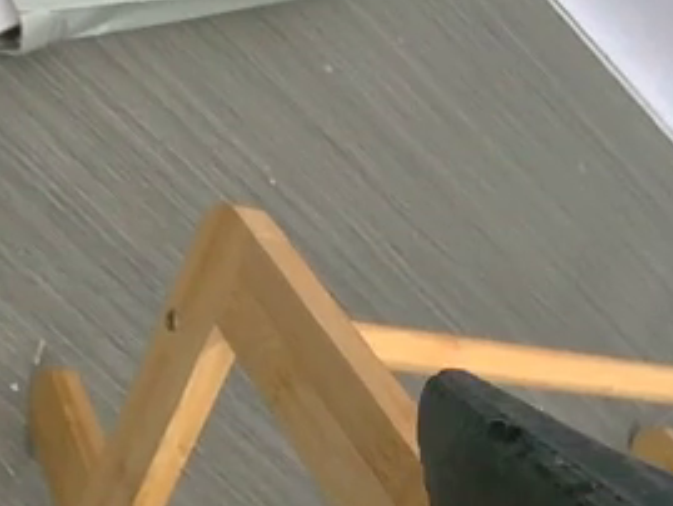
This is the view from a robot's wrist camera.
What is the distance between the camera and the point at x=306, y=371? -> approximately 0.266 metres
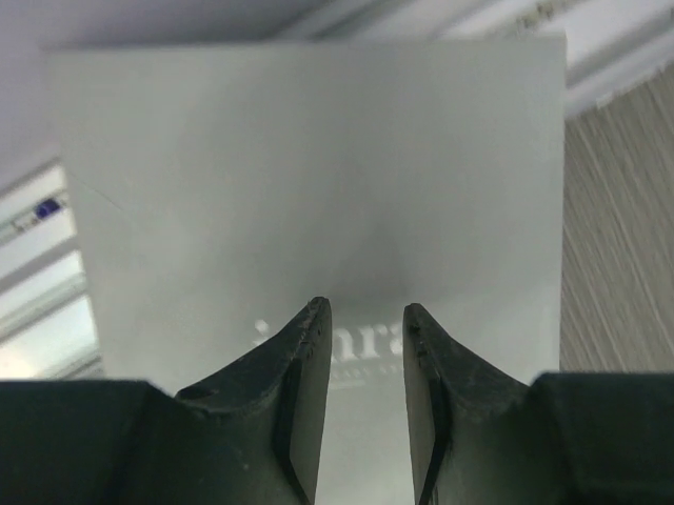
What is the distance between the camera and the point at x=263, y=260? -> approximately 0.147 metres
